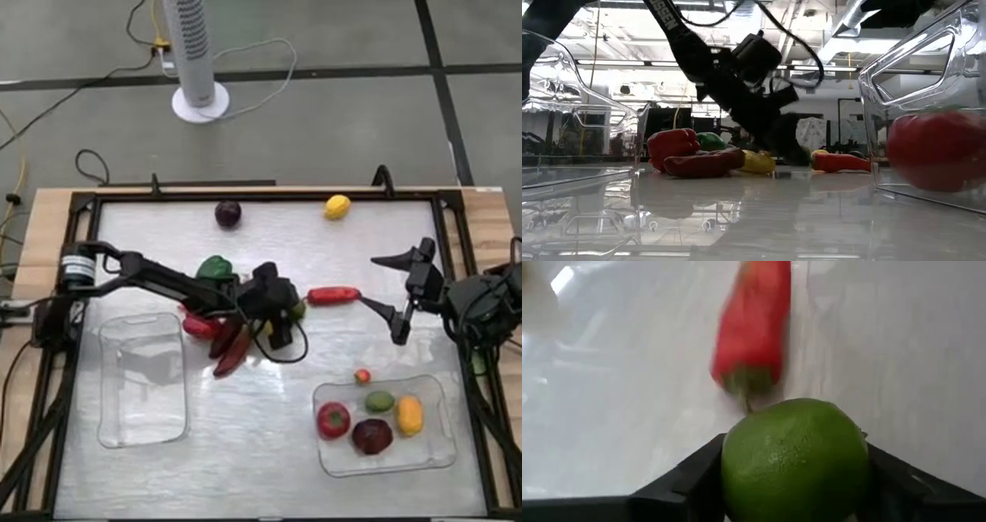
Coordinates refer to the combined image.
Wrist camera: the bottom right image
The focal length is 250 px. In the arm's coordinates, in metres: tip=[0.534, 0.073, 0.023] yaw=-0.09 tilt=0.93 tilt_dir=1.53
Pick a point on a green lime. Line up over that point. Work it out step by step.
Green lime: pixel (794, 467)
Going straight down, the gripper lands at: (786, 447)
Offset right in the image ≈ 0.001 m
Offset up in the image ≈ -0.020 m
Image right, in the arm's axes = (cos(yaw), sin(yaw)) = (cos(-0.09), sin(-0.09)) = (0.996, -0.090)
Image up, in the arm's axes = (-sin(yaw), cos(yaw)) = (0.090, 0.996)
Move = offset right · image right + offset up · image up = 0.001 · (0.996, -0.090) + (-0.020) · (0.090, 0.996) = (-0.001, -0.020) m
Goal = tip + move = (0.534, 0.073) + (-0.001, -0.020) = (0.533, 0.053) m
Distance to move = √((-0.001)² + (-0.020)²) = 0.02002 m
Lined up before moving (within 0.02 m)? 0.02002 ≥ 0.02, so no
